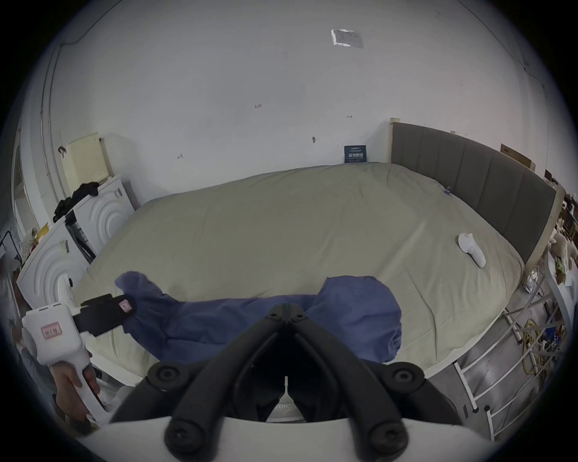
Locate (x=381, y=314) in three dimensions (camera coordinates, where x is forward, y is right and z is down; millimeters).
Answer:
(229, 148, 133)

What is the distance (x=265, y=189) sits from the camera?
2.804 ft

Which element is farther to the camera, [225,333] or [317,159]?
[317,159]

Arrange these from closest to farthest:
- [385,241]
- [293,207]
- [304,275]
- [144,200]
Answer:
1. [304,275]
2. [385,241]
3. [293,207]
4. [144,200]

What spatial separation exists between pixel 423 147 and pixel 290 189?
0.800 m

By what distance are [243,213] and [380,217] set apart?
1.682ft

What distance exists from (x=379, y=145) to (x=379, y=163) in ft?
0.545

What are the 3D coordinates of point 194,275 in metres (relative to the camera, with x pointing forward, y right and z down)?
(0.426, -0.268, 0.125)

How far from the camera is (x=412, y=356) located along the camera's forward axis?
19.9 centimetres

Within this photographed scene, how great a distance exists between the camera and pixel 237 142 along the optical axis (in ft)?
3.387

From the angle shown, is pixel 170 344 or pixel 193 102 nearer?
pixel 170 344

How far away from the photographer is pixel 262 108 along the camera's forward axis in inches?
36.26

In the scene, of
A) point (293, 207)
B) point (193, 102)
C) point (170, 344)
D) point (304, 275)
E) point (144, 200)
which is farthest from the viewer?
point (144, 200)

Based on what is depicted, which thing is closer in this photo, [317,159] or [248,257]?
[248,257]

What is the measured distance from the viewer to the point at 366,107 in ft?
3.018

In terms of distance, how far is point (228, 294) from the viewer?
0.371 metres

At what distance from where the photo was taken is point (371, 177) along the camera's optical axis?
0.818 meters

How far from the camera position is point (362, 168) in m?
0.972

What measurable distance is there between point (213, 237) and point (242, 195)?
34.6 cm

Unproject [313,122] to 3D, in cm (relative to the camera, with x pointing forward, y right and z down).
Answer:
(99.8, 16.6, -73.2)

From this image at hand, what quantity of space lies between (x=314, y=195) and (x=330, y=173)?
0.317m

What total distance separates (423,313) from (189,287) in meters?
0.563

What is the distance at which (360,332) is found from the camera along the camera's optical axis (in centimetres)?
21.5
